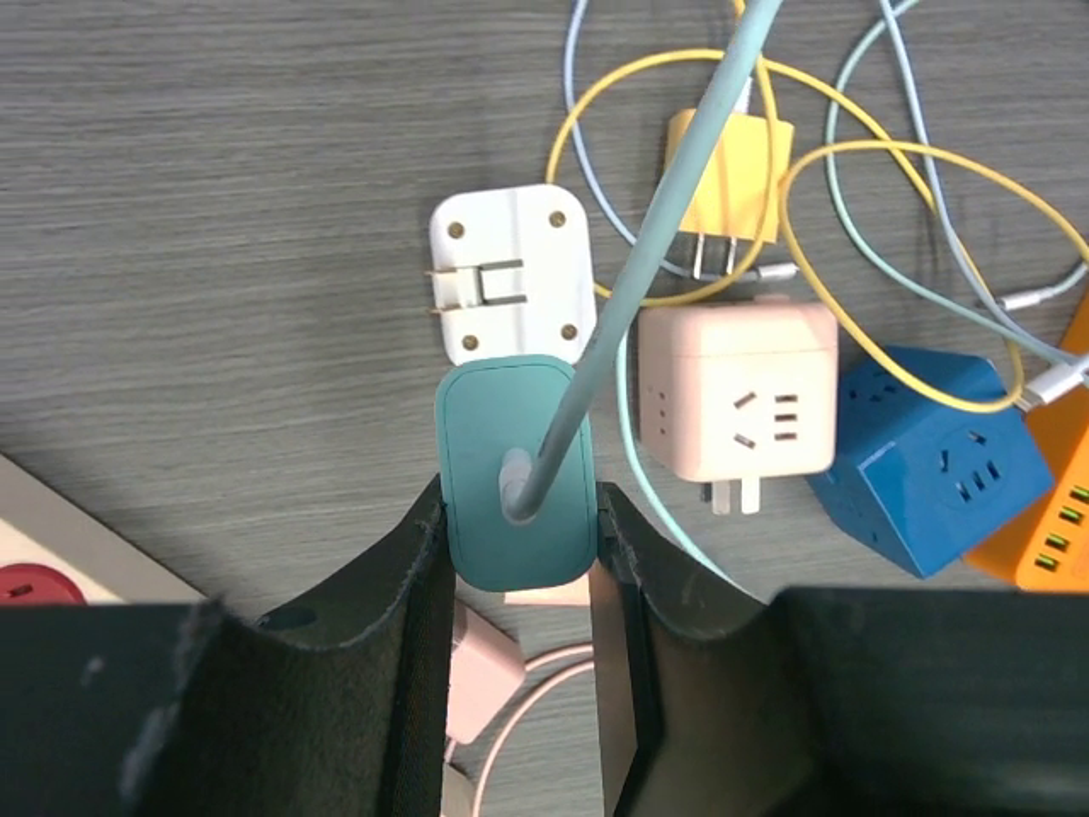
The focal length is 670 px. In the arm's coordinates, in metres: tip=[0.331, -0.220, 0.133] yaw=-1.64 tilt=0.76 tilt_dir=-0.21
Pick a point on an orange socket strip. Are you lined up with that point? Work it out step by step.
Orange socket strip: at (1042, 552)
Where the gripper would land if it went straight down: (531, 494)
Offset right in the picture ≈ 0.220 m
Offset up in the picture ≈ -0.055 m
Picture right, in the arm's axes = (cos(yaw), sin(yaw)) = (cos(-1.64), sin(-1.64)) = (-0.069, -0.998)
Picture up, in the arm's axes = (-sin(yaw), cos(yaw)) = (0.998, -0.069)
Move = offset right × picture right + offset up × picture up = 0.220 × (-0.069, -0.998) + (-0.055) × (0.998, -0.069) = (-0.070, -0.216) m
New position = tip + move = (0.331, -0.220) + (-0.070, -0.216) = (0.261, -0.436) m
Length of the move = √((-0.070)² + (-0.216)²) = 0.227 m
Lined up (within 0.02 m)? 0.227 ≥ 0.02, so no
